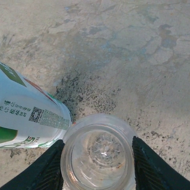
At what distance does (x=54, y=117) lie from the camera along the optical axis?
0.154m

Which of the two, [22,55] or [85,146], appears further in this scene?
[22,55]

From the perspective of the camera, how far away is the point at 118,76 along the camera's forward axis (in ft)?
0.807

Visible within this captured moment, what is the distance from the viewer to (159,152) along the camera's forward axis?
0.210 meters

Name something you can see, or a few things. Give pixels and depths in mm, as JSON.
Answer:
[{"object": "white bottle", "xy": [6, 107], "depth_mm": 90}]

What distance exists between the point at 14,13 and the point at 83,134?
12.14 inches

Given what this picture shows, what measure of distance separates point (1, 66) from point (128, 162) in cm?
10.1

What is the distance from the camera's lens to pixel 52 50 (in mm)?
269

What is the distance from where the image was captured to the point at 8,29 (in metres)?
0.291

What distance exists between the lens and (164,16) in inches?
10.66

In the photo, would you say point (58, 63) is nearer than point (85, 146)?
No

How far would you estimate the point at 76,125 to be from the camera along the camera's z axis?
11.4 centimetres

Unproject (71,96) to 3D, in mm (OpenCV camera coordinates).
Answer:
(-37, 3, 243)

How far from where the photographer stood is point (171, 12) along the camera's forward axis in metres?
0.272

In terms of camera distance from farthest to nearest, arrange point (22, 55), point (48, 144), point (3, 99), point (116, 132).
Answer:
point (22, 55) > point (48, 144) > point (116, 132) > point (3, 99)

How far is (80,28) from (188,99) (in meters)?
0.214

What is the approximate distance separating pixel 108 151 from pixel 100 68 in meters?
0.167

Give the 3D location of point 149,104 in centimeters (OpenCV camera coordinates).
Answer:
(8.1, 1.5, 22.9)
